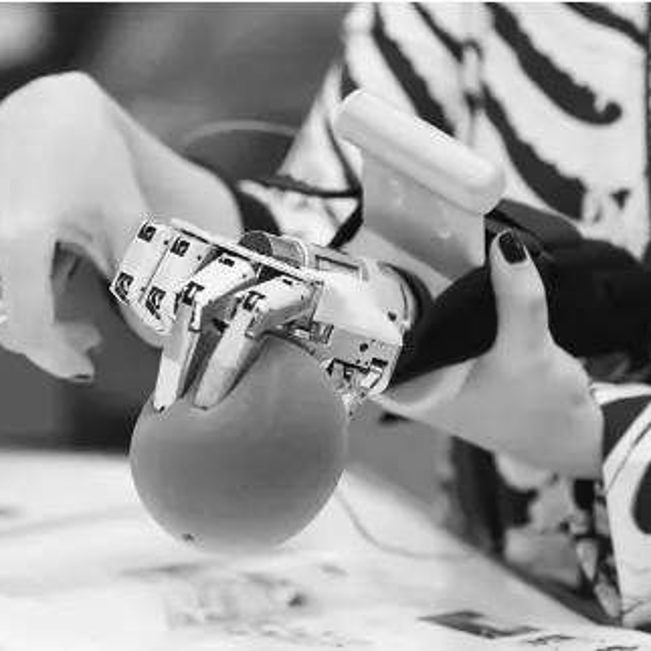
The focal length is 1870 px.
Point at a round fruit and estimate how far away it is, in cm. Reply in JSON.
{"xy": [245, 455], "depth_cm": 66.8}
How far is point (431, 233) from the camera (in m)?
0.841
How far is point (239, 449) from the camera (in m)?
0.668
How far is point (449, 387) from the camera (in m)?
0.870
